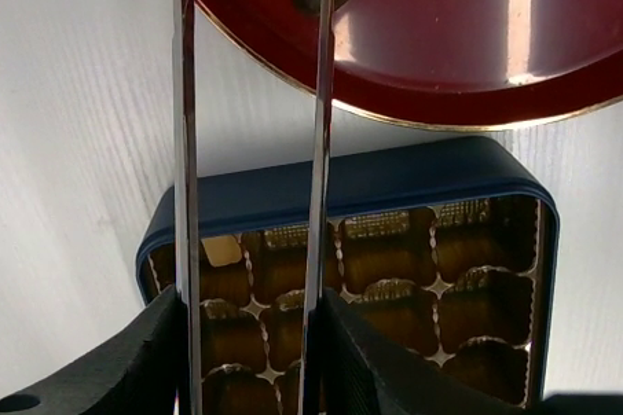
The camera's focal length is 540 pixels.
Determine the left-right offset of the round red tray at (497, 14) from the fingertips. right 4.2 inches
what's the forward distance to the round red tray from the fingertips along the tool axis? 5.5 inches
